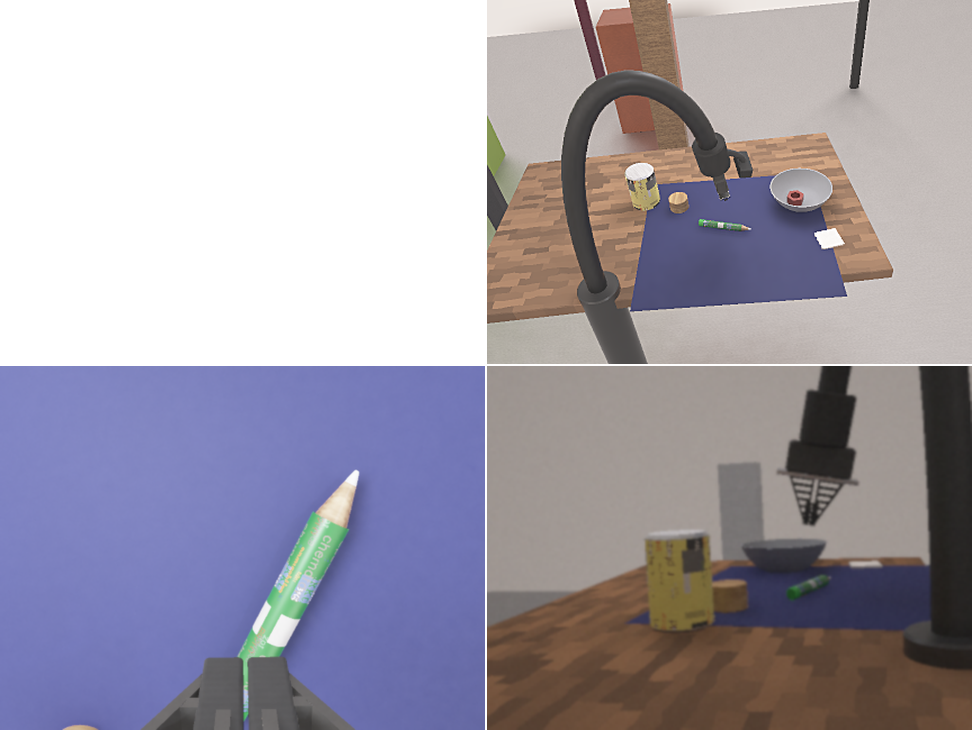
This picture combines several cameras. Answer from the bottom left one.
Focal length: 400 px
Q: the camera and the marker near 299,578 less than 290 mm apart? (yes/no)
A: yes
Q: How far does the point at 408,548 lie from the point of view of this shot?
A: 175 mm
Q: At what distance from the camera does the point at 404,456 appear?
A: 171 mm
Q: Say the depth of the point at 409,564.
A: 176 mm
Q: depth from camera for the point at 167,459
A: 192 mm
